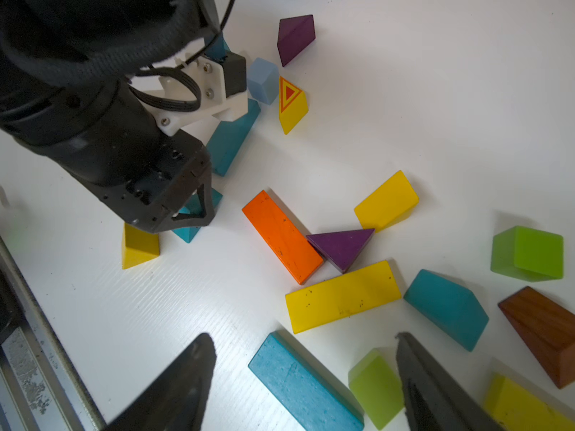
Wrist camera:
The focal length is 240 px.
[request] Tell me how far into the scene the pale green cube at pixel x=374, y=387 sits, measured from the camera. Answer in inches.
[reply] It's roughly 6.3 in from the lens.
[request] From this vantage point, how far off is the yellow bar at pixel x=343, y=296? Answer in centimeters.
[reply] That's 19.8 cm.
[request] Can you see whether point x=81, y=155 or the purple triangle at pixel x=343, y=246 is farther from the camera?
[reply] The more distant is the purple triangle at pixel x=343, y=246.
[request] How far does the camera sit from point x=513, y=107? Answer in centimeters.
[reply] Depth: 23.3 cm.
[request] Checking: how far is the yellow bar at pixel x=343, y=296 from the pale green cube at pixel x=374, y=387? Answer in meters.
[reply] Approximately 0.060 m.
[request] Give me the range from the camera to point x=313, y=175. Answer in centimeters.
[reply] Around 25.2 cm.
